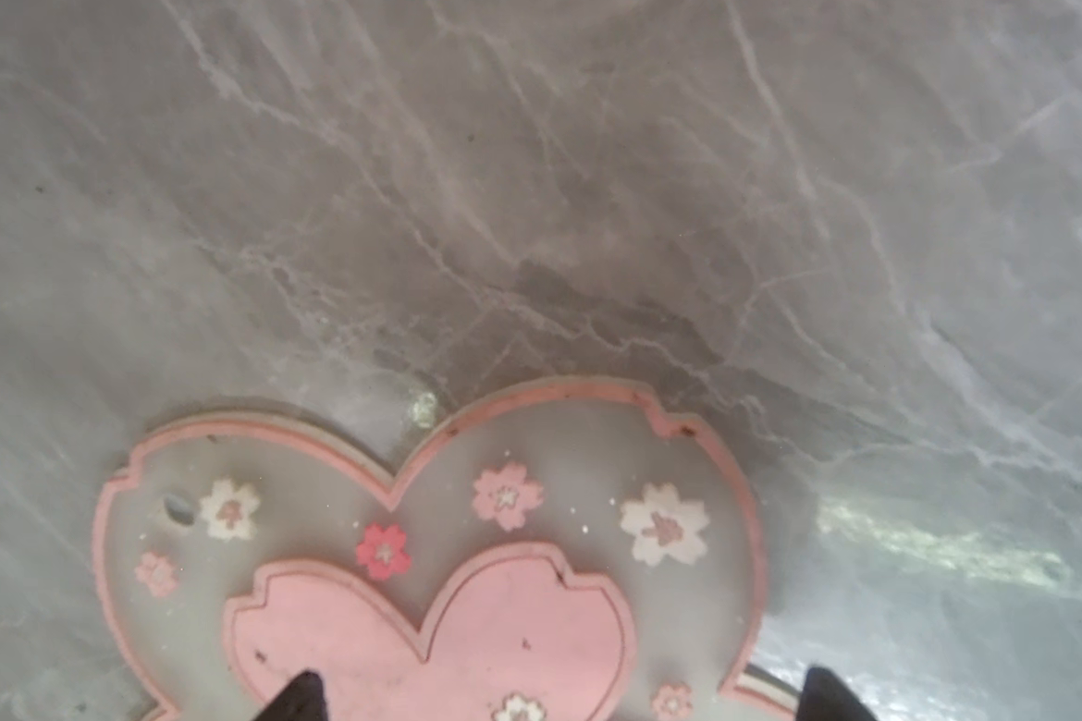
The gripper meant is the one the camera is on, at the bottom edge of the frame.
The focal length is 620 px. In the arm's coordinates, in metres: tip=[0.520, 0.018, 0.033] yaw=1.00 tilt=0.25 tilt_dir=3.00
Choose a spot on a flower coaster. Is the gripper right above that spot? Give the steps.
Flower coaster: at (514, 596)
Going straight down, the gripper lands at: (568, 636)
Error right in the image ≈ -0.009 m
Error up in the image ≈ 0.007 m
Image right, in the arm's axes = (cos(yaw), sin(yaw)) = (cos(1.00), sin(1.00)) = (0.540, 0.841)
Image up, in the arm's axes = (-sin(yaw), cos(yaw)) = (-0.841, 0.540)
Move = error right * image right + error up * image up = -0.009 * (0.540, 0.841) + 0.007 * (-0.841, 0.540) = (-0.011, -0.004) m
New position = tip + move = (0.520, 0.018) + (-0.011, -0.004) = (0.509, 0.014) m
Length of the move = sqrt((-0.011)^2 + (-0.004)^2) = 0.012 m
Lined up (within 0.02 m)? 0.012 < 0.02, so yes
